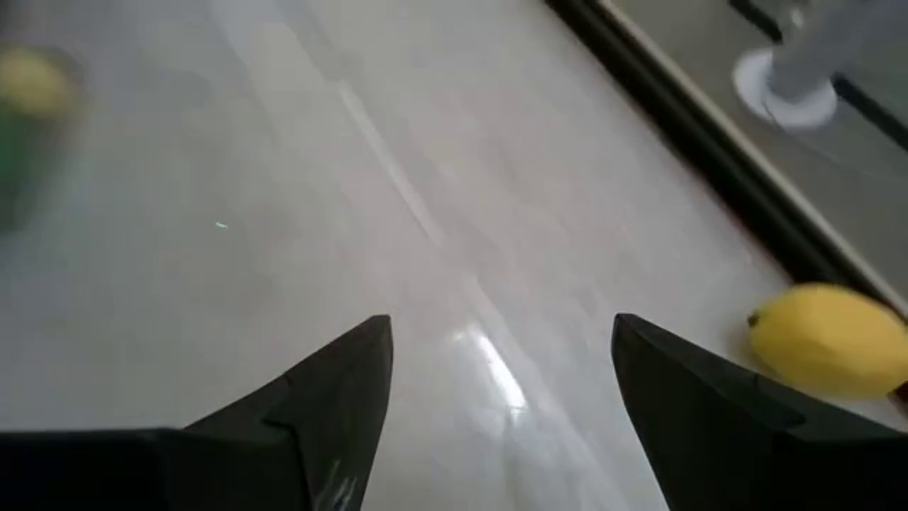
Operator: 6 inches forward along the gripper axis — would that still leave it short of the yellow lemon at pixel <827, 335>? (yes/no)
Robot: No.
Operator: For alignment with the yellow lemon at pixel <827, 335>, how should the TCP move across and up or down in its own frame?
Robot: The in-plane displacement from the gripper axis to the yellow lemon at pixel <827, 335> amounts to 16.4 centimetres to the right and 5.4 centimetres down.
